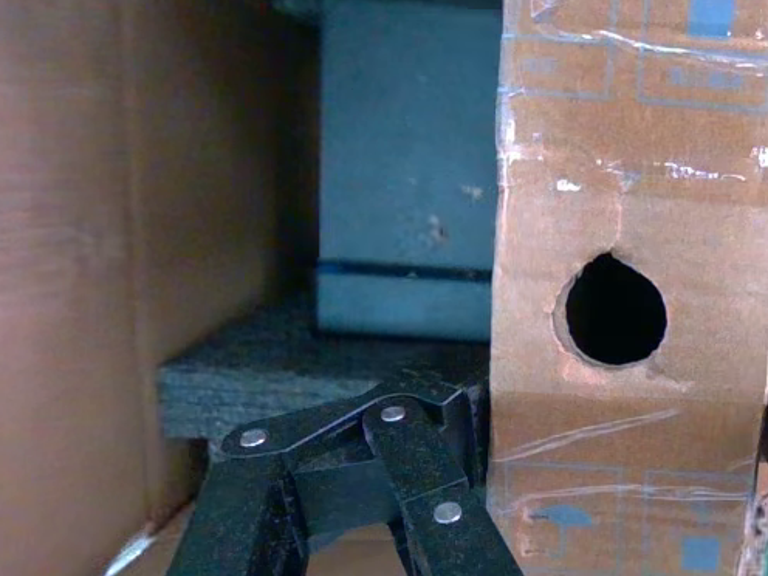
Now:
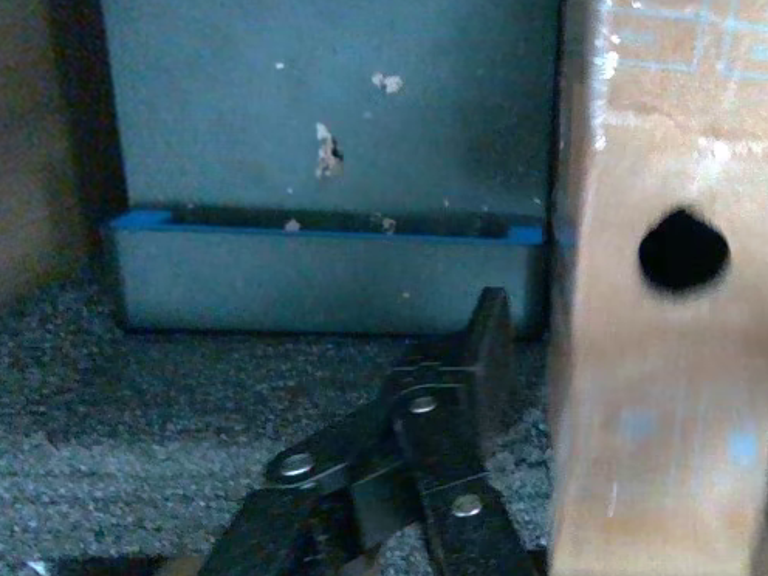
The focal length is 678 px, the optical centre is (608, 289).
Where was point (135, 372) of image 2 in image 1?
[326, 352]
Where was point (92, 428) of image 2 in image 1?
[312, 374]
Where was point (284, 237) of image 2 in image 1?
[406, 281]
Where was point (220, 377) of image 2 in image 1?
[373, 356]
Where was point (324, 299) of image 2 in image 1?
[430, 318]
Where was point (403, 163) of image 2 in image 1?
[480, 238]
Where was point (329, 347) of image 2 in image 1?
[431, 346]
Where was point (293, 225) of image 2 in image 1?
[413, 274]
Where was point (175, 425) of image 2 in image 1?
[355, 375]
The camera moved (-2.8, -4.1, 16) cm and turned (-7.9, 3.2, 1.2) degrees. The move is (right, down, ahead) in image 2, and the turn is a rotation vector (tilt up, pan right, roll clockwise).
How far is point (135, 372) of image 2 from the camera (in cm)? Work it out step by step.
In image 1: (326, 352)
Lens distortion: small
Corrected for the turn = (326, 352) rotated by (7.9, -3.2, -1.2) degrees = (282, 265)
Disparity in x = 282 − 135 = 147 px
Pixels from centre = 282 − 608 = -326 px
Depth = (focal length × move right − pixels from centre × move ahead) ÷ disparity = (678 × (-2.8) − (-326) × 16) ÷ 147 = (-1898.4 − (-5216)) ÷ 147 = 3317.6 ÷ 147 = 22.6 cm
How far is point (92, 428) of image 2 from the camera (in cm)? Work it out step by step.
In image 1: (312, 374)
Lens distortion: small
Corrected for the turn = (312, 374) rotated by (7.9, -3.2, -1.2) degrees = (269, 288)
Disparity in x = 269 − 92 = 177 px
Pixels from centre = 269 − 608 = -339 px
Depth = (focal length × move right − pixels from centre × move ahead) ÷ disparity = (678 × (-2.8) − (-339) × 16) ÷ 177 = (-1898.4 − (-5424)) ÷ 177 = 3525.6 ÷ 177 = 19.9 cm
